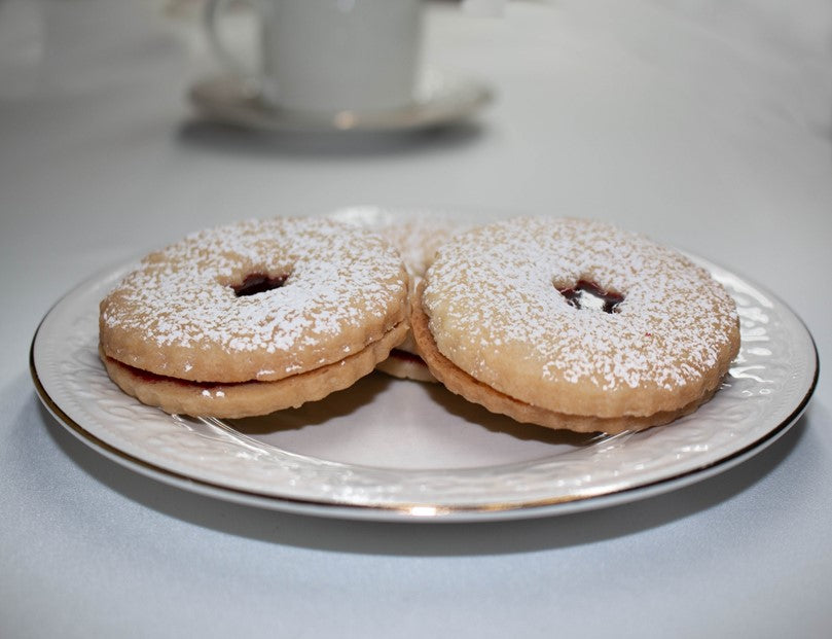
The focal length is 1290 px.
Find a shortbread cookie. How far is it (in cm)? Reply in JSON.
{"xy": [575, 326], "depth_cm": 29.8}
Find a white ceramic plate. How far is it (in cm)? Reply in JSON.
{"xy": [426, 429], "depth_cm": 30.5}
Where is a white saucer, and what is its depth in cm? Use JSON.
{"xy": [268, 117], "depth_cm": 49.2}
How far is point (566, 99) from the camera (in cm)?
60.7
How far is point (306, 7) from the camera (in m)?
0.469
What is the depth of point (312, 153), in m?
0.523
